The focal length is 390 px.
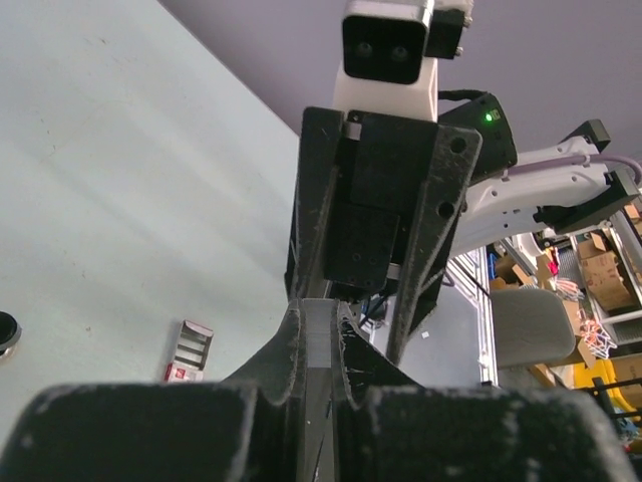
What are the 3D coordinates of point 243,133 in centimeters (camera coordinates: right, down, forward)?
(-13.7, -18.7, 65.9)

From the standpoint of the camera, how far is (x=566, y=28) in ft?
2.14

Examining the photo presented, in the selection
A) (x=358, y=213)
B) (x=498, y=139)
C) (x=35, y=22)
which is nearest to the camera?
(x=358, y=213)

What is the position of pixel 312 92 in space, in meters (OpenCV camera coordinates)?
(-0.025, -0.314, 0.811)

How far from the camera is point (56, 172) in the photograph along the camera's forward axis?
419mm

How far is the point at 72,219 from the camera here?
41.2 cm

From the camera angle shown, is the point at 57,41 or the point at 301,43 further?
the point at 301,43

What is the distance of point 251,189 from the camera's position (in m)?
0.62

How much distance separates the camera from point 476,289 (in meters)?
1.09

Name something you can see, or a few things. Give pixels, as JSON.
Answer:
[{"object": "staples", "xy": [315, 341]}]

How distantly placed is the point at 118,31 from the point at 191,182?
246 mm

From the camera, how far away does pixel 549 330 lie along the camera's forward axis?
1474 mm

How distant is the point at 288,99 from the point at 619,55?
0.61 meters

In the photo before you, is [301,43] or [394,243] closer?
[394,243]

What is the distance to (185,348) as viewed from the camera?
0.44 metres

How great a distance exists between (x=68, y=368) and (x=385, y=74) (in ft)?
1.22

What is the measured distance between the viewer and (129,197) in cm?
46.8

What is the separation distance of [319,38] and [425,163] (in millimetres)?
632
